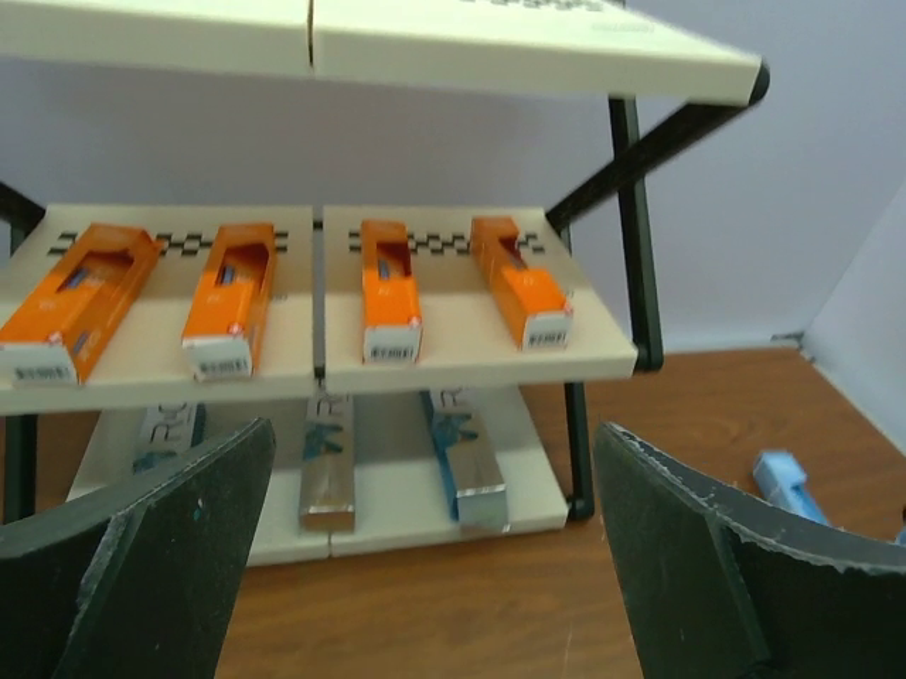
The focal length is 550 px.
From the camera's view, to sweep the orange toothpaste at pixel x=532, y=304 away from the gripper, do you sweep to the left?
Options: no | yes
no
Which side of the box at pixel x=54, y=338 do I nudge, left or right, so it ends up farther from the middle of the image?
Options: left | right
right
